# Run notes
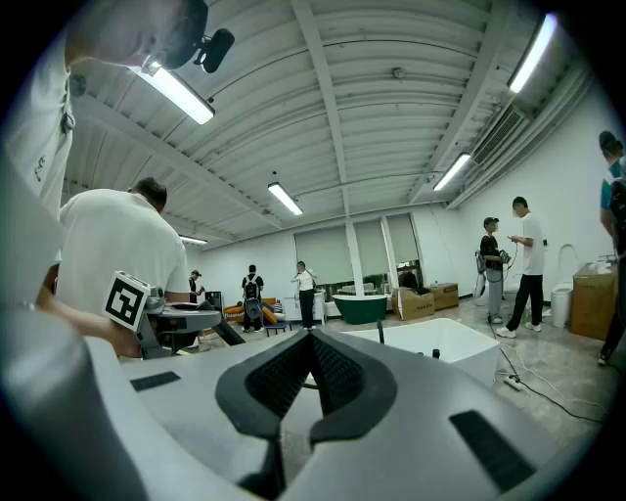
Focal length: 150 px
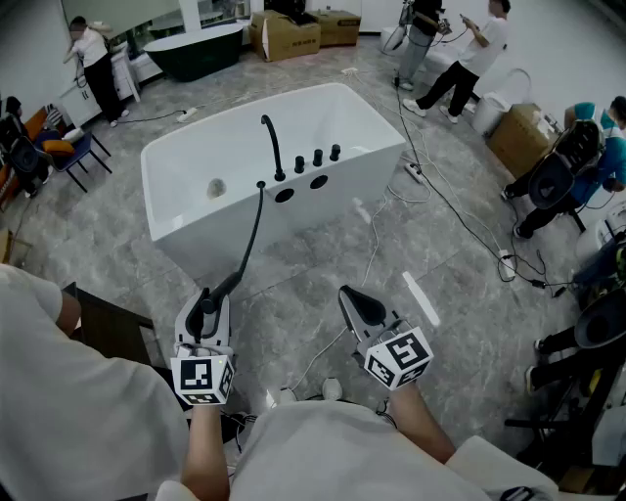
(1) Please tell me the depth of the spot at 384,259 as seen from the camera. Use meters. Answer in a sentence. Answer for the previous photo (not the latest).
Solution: The image puts the spot at 384,259 at a depth of 3.71 meters.
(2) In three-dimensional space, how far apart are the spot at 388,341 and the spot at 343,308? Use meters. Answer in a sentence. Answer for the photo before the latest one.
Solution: The direct distance between the spot at 388,341 and the spot at 343,308 works out to 1.93 meters.
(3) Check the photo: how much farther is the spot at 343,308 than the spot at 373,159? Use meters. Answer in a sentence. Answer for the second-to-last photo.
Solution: The distance from the camera to the spot at 343,308 exceeds that to the spot at 373,159 by 1.06 meters.
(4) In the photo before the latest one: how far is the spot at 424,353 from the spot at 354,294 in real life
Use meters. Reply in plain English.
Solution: Straight-line distance, the spot at 354,294 to the spot at 424,353: 2.77 meters.
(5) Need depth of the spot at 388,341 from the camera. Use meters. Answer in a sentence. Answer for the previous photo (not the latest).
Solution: The distance between the lens and the spot at 388,341 is 1.19 meters.
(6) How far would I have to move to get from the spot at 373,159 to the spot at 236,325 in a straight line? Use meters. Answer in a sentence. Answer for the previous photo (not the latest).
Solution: The distance of the spot at 373,159 from the spot at 236,325 is about 4.87 meters.
